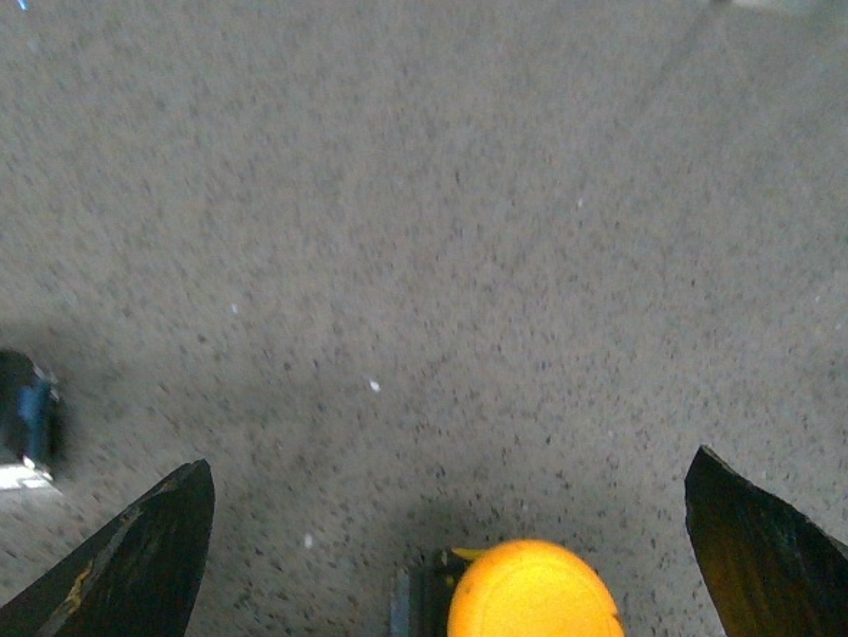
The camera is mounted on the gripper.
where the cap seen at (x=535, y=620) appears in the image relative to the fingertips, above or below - below
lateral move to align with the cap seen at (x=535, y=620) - 0.7 in to the right
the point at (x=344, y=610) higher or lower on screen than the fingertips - lower
